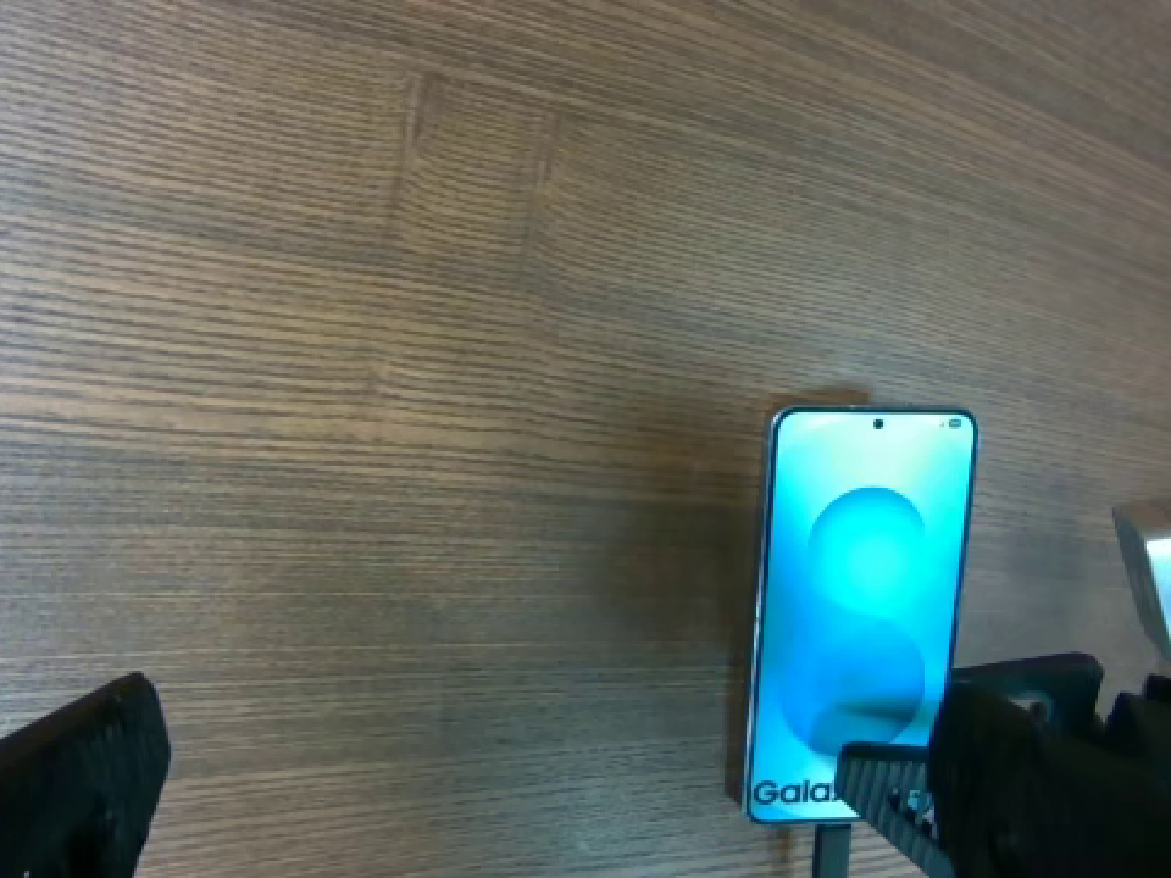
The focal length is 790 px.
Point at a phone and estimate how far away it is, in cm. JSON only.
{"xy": [869, 474], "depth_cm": 25.0}
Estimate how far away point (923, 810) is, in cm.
22.9
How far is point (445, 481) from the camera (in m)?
0.215
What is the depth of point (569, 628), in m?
0.238
